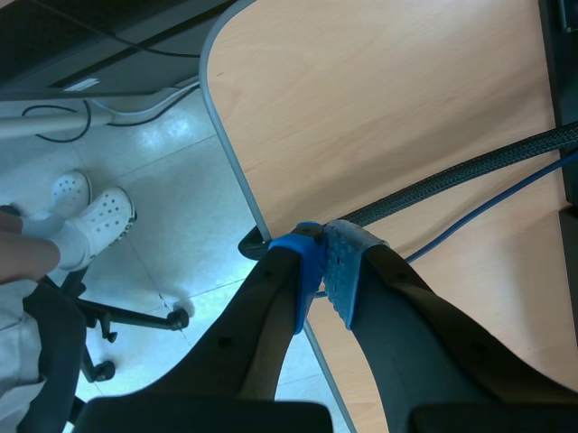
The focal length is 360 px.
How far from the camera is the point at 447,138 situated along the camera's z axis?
0.27 meters

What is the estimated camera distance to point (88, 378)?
1.18 m

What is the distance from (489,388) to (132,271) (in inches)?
47.69

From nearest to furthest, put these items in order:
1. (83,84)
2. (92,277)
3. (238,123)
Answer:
1. (238,123)
2. (83,84)
3. (92,277)

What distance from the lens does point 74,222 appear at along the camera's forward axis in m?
0.92

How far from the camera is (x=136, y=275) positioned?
3.724 feet

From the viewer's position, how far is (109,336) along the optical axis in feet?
3.15

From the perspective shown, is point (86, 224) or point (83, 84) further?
point (86, 224)

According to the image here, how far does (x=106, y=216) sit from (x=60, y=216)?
0.366 feet

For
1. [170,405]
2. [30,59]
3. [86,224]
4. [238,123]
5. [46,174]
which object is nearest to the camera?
[170,405]

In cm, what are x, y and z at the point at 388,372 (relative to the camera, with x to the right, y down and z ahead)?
(2.5, 3.8, 9.1)

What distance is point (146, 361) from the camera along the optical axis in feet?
4.08

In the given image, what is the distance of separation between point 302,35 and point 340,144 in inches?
3.27

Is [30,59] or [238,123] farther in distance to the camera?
[30,59]

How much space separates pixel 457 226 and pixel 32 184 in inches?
47.16

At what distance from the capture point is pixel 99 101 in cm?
93.5

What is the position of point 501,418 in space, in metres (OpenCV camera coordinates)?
(0.027, 0.025, 0.046)

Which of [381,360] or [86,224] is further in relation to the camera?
[86,224]

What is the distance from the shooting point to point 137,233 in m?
1.09

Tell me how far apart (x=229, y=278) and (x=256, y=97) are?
90.2 cm

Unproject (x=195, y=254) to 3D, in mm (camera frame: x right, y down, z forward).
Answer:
(-297, 97, 1095)

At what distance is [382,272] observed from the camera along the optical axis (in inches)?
3.70

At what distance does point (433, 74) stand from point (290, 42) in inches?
4.23
